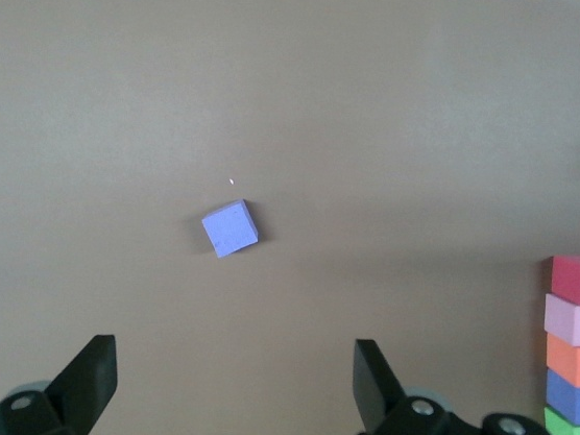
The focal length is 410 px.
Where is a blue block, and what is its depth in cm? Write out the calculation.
Pixel: (231, 228)
Edges: (210, 237), (252, 219)
Apparent span = sqrt((252 - 210)^2 + (237 - 219)^2) = 46 px
Real span ≈ 6.4 cm
Distance from the camera = focal length * real span / apparent span = 410 * 6.4 / 46 = 57.0 cm
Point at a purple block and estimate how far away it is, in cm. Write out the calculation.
Pixel: (566, 319)
Edges: (568, 301), (568, 342)
Apparent span = 342 - 301 = 41 px
Real span ≈ 6.0 cm
Distance from the camera = focal length * real span / apparent span = 410 * 6.0 / 41 = 60.0 cm
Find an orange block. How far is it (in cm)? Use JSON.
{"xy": [569, 361], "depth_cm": 59.2}
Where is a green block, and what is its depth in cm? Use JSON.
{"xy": [557, 426], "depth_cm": 62.7}
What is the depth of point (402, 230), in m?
0.62
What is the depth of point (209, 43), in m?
0.60
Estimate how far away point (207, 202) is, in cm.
62.3
